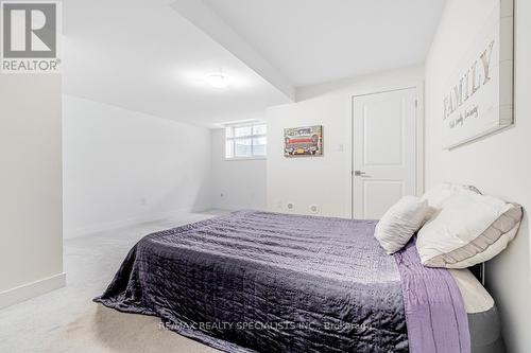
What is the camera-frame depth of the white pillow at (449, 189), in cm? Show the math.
Opposite edges: (429, 203), (475, 186)
Real span parallel to the image plane ≈ 30.9 cm
Apparent span = √((475 − 429)² + (203 − 186)²) = 49 px
Focal length ≈ 250 px
Distance from the camera = focal length × real span ÷ apparent span = 250 × 30.9 ÷ 49 = 157.7 cm
